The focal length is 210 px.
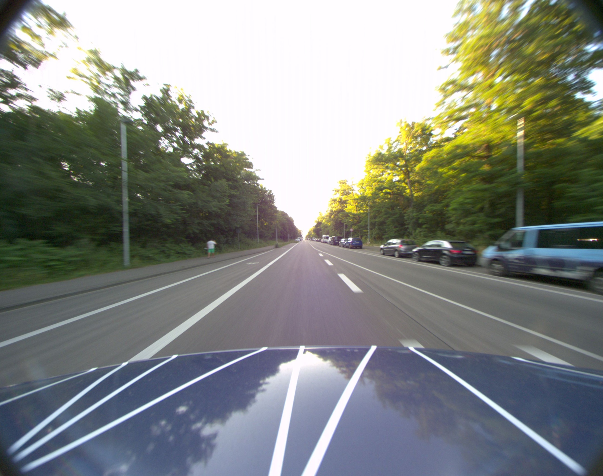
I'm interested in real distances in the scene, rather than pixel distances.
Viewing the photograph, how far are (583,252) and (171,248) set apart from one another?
21.0m

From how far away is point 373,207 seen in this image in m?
40.1

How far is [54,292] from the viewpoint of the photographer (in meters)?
7.39

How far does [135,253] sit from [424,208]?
94.2ft

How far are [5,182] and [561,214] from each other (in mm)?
30835

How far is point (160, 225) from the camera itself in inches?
606

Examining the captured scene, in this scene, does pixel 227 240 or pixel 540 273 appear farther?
pixel 227 240

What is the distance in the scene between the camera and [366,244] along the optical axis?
1591 inches

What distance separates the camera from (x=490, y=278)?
8766 mm

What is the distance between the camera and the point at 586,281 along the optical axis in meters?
5.96

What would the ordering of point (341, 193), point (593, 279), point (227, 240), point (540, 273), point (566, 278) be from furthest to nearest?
point (341, 193) → point (227, 240) → point (540, 273) → point (566, 278) → point (593, 279)

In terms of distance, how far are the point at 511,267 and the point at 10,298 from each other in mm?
17128

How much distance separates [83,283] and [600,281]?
17.5 metres

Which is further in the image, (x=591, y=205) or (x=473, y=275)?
(x=591, y=205)

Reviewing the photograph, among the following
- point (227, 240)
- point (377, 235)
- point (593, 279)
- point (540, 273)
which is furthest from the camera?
point (377, 235)

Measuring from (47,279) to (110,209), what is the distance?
5130mm

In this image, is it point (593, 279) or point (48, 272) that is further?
point (48, 272)

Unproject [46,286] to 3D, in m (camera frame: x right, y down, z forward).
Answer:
(-10.05, 1.81, 8.30)

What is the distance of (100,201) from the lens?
11.1 m

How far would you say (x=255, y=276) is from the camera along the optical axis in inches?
379

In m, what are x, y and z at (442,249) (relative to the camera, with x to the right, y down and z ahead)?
(7.80, 0.51, 11.79)

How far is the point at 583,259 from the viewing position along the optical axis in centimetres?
592

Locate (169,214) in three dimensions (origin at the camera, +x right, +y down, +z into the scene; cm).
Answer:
(-998, -191, 1592)
